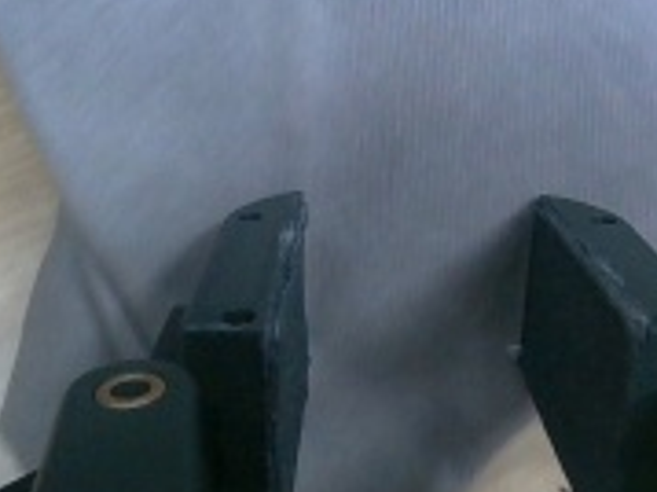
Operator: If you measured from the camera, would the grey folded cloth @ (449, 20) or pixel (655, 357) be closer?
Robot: pixel (655, 357)
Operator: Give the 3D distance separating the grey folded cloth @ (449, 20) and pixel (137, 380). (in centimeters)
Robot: 7.3 cm
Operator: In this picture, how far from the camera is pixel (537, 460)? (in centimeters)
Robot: 10.5 cm
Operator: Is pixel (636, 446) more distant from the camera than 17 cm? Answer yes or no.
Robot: no
